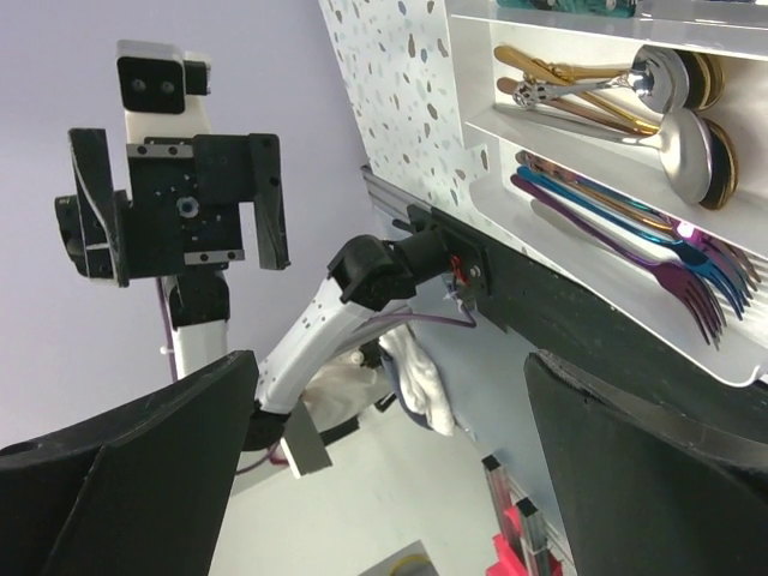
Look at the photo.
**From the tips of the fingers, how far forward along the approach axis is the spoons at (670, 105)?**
approximately 12.5 cm

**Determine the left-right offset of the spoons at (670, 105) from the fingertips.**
right 13.0 cm

